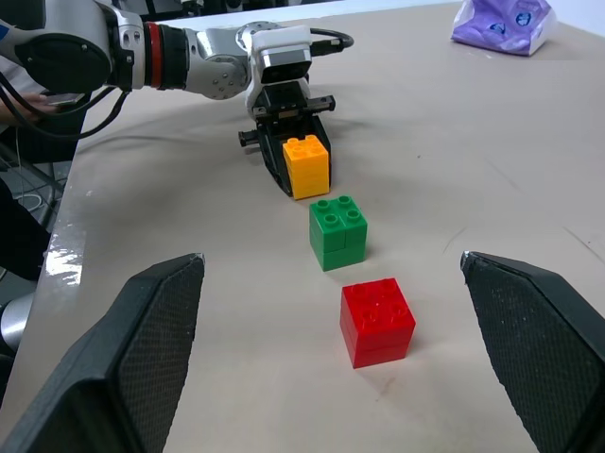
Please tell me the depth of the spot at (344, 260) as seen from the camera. I'd estimate 19.8 centimeters.
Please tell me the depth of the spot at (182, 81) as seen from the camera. I'd estimate 28.8 centimeters.
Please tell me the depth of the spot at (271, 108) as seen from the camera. I'd estimate 26.8 centimeters.
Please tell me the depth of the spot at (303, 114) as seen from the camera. I'd estimate 28.3 centimeters.
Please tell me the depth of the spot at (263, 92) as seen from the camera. I'd estimate 27.2 centimeters.
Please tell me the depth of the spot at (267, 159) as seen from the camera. I'd estimate 27.2 centimeters.
